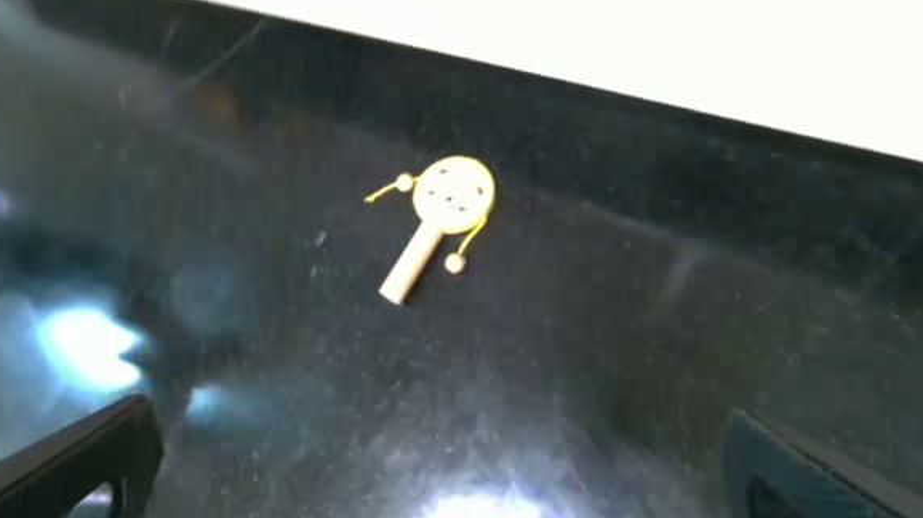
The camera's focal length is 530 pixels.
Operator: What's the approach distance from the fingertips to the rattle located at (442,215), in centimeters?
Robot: 22.1 centimetres
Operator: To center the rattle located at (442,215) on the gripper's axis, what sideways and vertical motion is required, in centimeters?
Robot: Right 1.6 centimetres; down 6.1 centimetres
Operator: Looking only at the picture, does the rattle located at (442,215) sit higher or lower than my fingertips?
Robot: Higher
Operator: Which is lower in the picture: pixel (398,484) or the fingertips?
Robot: Pixel (398,484)
